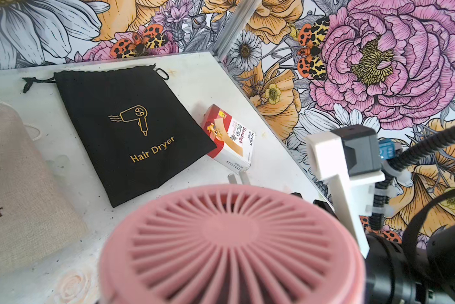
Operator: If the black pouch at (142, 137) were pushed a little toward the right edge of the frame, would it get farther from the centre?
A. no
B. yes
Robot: A. no
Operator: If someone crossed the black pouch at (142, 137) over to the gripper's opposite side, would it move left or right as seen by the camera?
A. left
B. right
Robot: B. right
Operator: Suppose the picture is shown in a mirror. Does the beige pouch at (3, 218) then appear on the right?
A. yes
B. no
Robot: A. yes
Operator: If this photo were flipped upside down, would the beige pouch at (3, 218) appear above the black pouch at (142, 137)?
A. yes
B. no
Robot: A. yes
